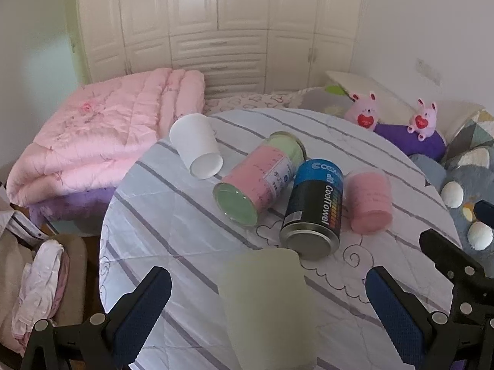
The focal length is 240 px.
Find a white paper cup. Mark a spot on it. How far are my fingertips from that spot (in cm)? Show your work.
Where the fingertips would meet: pixel (266, 262), depth ≈ 13.1 cm
White paper cup: pixel (196, 150), depth ≈ 30.7 cm
Forward = object depth − fingertip depth = 30.7 − 13.1 = 17.6 cm
Right of the fingertips ≈ -9.7 cm
Down from the fingertips ≈ -10.4 cm
Distance = √(forward² + right² + down²) = √(17.6² + (-9.7)² + (-10.4)²) = 22.6 cm
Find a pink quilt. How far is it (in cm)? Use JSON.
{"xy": [108, 141], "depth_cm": 68.8}
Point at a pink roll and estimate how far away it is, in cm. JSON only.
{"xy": [369, 202], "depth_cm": 25.9}
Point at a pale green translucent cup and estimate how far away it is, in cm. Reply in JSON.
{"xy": [268, 312], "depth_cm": 16.1}
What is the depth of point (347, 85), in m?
1.36
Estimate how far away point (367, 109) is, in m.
0.66
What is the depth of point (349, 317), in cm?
21.3
